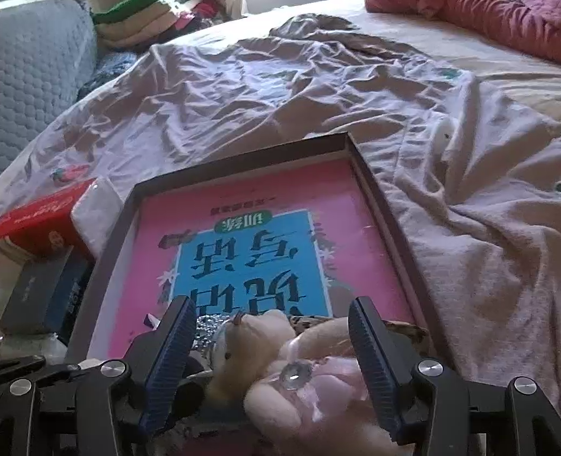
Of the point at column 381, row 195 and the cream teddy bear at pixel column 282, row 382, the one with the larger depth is the point at column 381, row 195.
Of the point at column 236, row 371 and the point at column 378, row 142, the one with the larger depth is the point at column 378, row 142.
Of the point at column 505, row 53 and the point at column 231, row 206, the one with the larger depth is the point at column 505, row 53.
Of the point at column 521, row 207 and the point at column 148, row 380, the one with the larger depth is the point at column 521, row 207.
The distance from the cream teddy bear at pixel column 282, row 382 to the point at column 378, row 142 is 27.1 centimetres.
